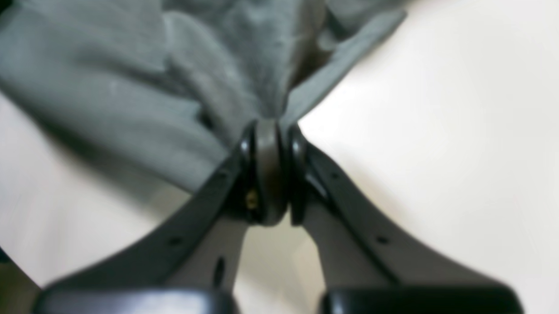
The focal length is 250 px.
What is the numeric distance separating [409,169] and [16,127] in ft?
1.125

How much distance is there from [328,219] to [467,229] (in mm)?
179

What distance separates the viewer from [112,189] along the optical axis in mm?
205

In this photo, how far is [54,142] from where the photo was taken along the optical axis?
21.4 cm

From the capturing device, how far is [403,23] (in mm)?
213

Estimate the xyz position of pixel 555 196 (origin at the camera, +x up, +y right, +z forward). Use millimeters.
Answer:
(-31, 214, 187)

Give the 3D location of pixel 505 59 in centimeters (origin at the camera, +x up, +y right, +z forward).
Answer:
(8.2, 18.9, 20.2)

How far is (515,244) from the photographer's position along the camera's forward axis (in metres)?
0.185

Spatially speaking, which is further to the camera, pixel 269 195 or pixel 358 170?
pixel 358 170

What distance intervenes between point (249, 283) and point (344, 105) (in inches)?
6.42

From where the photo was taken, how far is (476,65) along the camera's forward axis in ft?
0.669

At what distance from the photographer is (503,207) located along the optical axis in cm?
18.9

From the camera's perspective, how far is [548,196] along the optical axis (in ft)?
0.616

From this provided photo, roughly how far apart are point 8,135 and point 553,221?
460 millimetres

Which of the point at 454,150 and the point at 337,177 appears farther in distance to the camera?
the point at 454,150

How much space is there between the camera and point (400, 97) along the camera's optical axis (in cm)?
20.5

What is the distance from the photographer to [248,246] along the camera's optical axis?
0.646 feet

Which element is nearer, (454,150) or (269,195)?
(269,195)

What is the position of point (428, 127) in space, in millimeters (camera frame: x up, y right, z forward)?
(24, 122, 201)

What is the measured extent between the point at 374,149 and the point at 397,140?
0.067 feet
